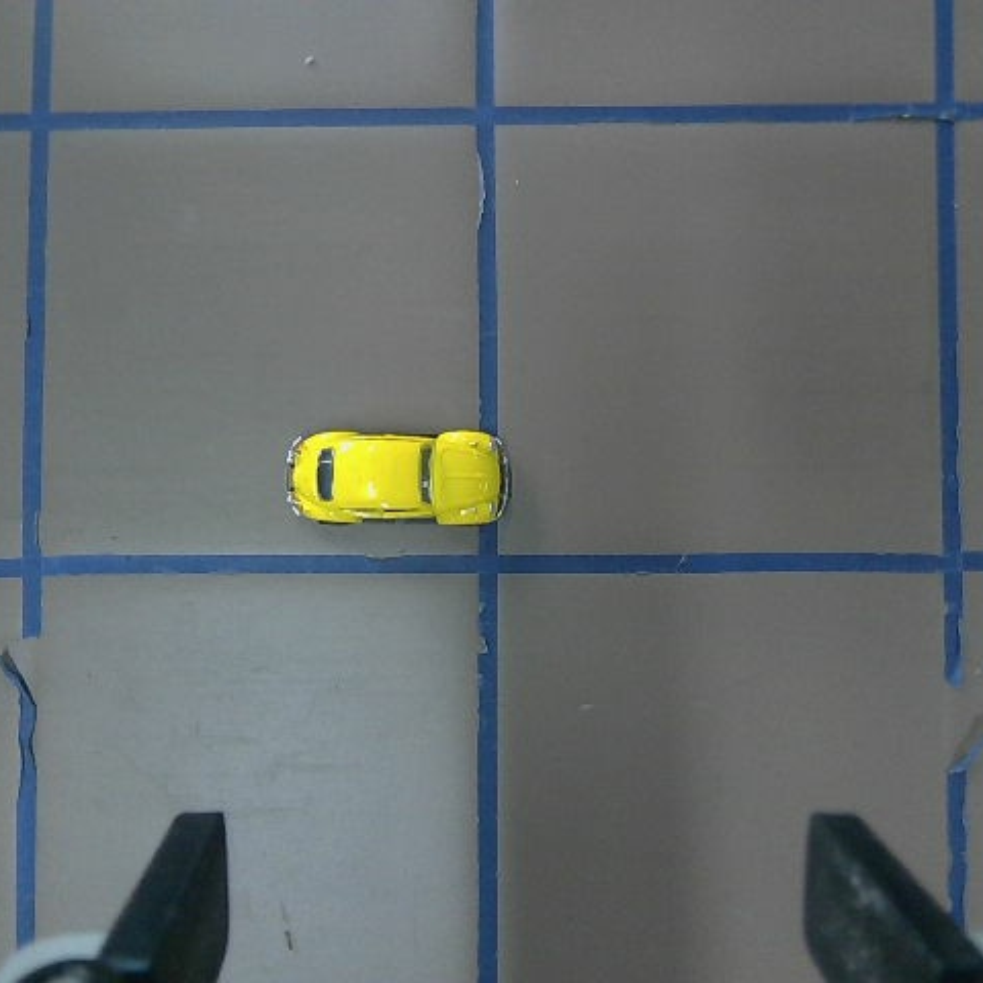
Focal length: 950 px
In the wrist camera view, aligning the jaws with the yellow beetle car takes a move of 5 mm left and 32 mm up.
